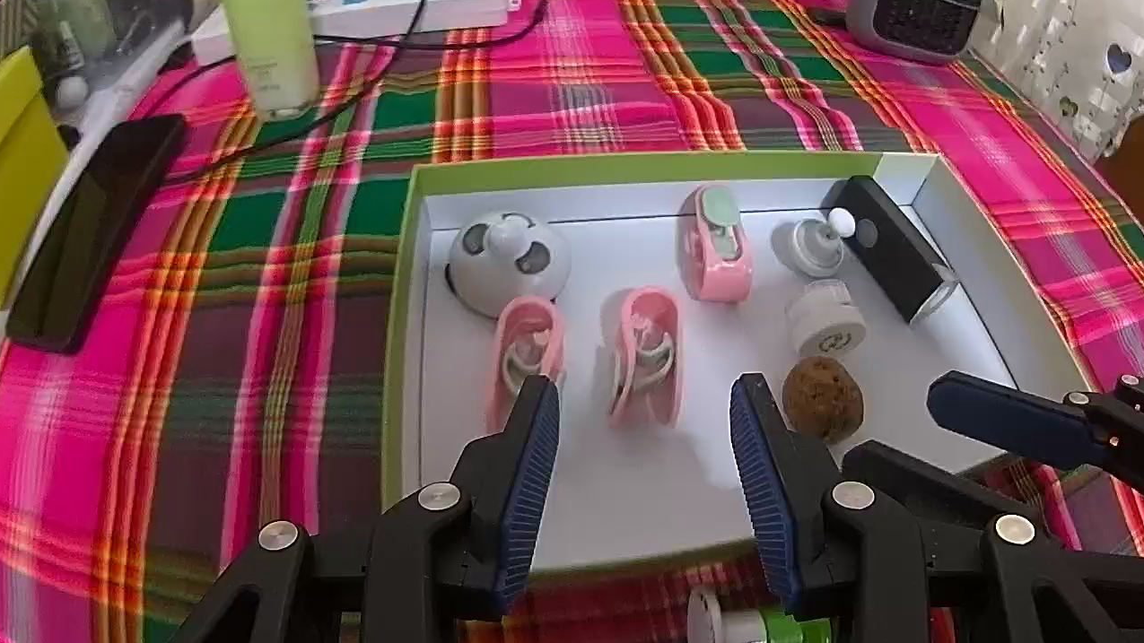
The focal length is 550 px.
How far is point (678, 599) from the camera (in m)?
0.136
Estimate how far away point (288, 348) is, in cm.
17.4
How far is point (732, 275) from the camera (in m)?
0.199
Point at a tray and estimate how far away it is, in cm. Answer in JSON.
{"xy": [635, 495], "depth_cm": 15.6}
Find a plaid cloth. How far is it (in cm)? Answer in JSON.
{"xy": [217, 402], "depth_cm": 15.3}
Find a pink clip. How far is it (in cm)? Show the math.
Position in the image: (531, 325)
Edges: (489, 362), (562, 368)
Span in pixels = √((562 - 489)² + (368 - 362)²) = 73 px
True span ≈ 2.3 cm
Depth = focal length · true span / span in pixels = 550 · 2.3 / 73 = 17.3 cm
